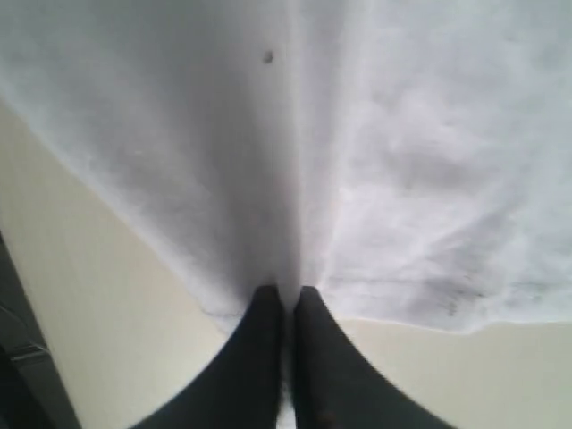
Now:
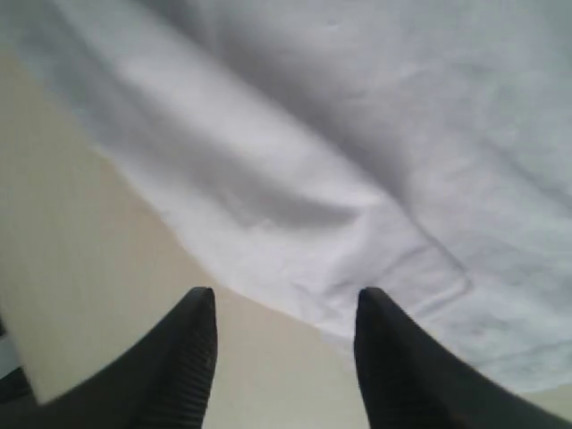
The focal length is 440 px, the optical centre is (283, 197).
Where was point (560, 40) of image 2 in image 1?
out of view
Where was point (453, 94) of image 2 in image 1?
out of view
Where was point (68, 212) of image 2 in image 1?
out of view
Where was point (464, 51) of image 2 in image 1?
out of view
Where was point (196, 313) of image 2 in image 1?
on the gripper
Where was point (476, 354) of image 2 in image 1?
[562, 269]
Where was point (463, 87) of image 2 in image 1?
out of view
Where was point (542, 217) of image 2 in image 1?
out of view
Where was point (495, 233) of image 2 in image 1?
out of view
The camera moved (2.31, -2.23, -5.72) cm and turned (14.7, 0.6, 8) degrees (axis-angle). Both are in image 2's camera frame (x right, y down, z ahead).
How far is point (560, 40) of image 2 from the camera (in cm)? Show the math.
Match in image 1: out of view, so can't triangulate
Estimated depth ≈ 23.7 cm
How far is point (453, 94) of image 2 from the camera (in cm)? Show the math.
Match in image 1: out of view, so can't triangulate
Estimated depth ≈ 22.3 cm
